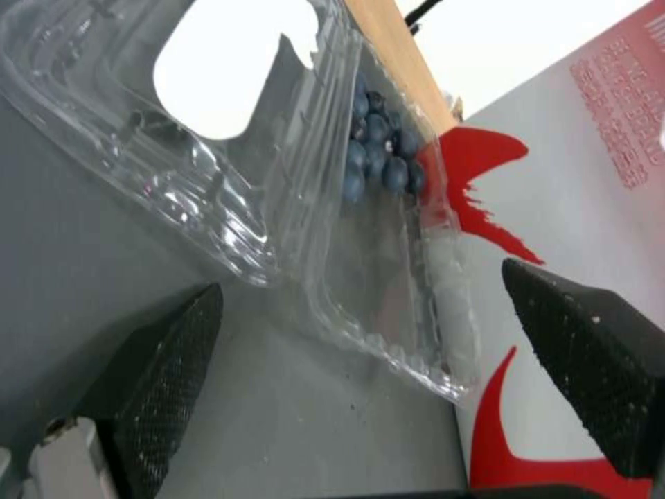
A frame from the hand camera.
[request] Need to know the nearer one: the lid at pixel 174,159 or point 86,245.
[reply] point 86,245
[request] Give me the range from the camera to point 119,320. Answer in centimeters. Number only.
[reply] 9.4
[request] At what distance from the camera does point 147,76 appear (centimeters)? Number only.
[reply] 12.4
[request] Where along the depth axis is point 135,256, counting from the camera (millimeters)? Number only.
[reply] 103
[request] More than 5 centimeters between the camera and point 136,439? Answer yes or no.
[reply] Yes
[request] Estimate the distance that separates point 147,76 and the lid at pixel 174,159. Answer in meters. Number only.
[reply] 0.026
